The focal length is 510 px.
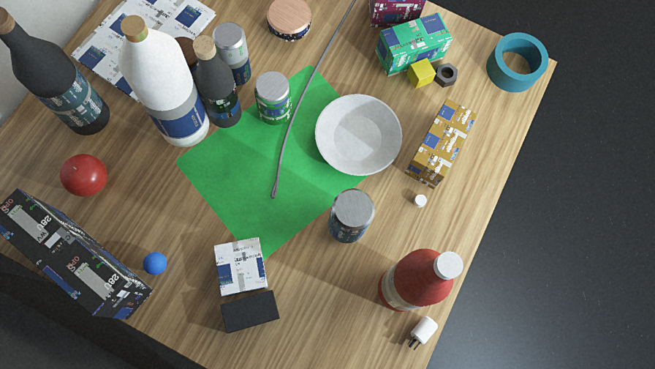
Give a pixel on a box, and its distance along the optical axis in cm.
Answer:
(240, 266), 84.3 cm

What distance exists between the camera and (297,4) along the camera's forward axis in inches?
38.72

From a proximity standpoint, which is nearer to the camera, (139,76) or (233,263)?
(139,76)

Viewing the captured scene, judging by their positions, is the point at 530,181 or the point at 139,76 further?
the point at 530,181

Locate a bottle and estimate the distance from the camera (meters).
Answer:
(216,84), 0.794 meters

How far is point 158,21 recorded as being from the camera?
984mm

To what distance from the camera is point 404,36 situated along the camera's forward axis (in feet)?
3.070

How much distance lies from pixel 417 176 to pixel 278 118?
26.8cm

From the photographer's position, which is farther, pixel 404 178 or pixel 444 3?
pixel 444 3

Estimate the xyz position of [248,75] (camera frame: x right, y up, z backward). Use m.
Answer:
(-0.146, 0.201, -0.954)

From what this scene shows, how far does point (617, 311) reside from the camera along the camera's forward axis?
160.1 centimetres

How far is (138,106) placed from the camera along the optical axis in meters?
0.943

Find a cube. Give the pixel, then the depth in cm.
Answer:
[421, 73], 95.5 cm

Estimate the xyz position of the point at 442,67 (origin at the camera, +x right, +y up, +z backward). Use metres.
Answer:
(0.219, 0.222, -0.979)

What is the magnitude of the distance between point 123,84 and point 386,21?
510mm

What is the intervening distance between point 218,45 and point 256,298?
41.4cm

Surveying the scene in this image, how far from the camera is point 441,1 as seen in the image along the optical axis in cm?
189.3

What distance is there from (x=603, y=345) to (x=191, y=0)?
1.505 m

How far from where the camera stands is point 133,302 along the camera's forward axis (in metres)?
0.802

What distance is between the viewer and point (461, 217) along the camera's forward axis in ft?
3.009
